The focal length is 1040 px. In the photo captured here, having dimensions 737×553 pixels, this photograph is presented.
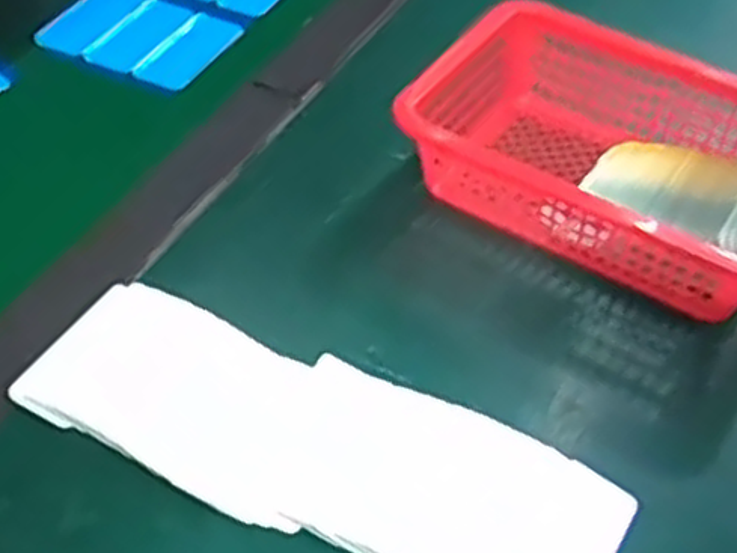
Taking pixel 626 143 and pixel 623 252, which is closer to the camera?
pixel 623 252

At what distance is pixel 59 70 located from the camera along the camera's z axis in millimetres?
680

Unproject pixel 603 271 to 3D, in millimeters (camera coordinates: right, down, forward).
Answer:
(129, -3, 568)

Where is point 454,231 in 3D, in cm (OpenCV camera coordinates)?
(4.9, -2.6, 59.0)

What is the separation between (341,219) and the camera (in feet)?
1.941

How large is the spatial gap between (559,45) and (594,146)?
6.7 cm

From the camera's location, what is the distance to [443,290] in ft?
1.843

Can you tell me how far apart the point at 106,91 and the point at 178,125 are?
0.051m

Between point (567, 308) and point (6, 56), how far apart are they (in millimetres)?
397

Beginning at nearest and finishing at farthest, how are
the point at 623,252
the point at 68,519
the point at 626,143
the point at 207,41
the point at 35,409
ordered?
the point at 68,519
the point at 35,409
the point at 623,252
the point at 626,143
the point at 207,41

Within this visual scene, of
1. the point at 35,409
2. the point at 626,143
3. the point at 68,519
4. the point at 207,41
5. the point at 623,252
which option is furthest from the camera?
the point at 207,41

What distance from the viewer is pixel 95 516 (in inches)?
17.51

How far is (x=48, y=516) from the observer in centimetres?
44.6

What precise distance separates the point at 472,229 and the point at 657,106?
14.7 cm

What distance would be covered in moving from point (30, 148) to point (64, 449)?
248 millimetres

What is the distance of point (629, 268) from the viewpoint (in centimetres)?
55.3

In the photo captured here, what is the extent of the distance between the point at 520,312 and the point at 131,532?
0.757 feet

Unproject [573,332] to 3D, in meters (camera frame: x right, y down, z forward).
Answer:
(0.108, 0.029, 0.544)

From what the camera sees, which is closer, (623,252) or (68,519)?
(68,519)

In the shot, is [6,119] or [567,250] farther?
[6,119]

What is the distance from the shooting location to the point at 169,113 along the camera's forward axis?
0.672 metres

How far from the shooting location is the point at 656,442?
1.603ft

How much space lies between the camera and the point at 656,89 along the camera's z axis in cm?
62.8
